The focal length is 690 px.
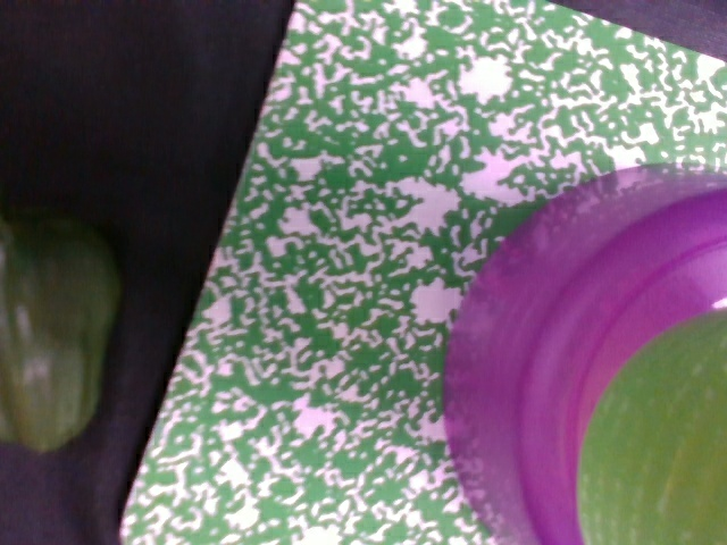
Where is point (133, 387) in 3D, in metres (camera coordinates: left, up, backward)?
(0.062, -0.031, -0.188)

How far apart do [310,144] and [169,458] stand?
89 millimetres

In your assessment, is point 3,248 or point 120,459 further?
point 120,459

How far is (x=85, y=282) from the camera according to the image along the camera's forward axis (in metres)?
0.160

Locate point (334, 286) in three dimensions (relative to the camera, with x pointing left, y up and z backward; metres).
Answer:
(0.008, -0.003, -0.180)

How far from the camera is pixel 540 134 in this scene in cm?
17.9

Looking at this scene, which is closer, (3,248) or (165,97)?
(3,248)

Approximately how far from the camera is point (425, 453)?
181 millimetres

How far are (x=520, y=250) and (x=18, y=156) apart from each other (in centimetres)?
13.5

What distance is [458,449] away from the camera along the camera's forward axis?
17.3 centimetres

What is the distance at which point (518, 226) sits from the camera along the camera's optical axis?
17.8 cm

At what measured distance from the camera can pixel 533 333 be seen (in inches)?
5.60

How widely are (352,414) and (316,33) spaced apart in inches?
3.93

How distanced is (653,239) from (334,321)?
0.081 metres

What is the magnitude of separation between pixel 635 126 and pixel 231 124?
10.6cm

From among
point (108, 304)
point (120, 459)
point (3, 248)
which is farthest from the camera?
point (120, 459)

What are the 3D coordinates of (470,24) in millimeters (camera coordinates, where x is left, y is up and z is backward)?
(-27, 65, -179)

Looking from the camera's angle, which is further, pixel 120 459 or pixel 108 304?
pixel 120 459

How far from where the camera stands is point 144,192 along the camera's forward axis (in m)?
0.186

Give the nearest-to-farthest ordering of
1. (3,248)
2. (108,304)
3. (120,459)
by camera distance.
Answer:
(3,248), (108,304), (120,459)

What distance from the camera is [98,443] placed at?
0.188 m

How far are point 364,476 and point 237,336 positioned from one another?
4.9 centimetres

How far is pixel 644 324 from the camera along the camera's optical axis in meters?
0.130
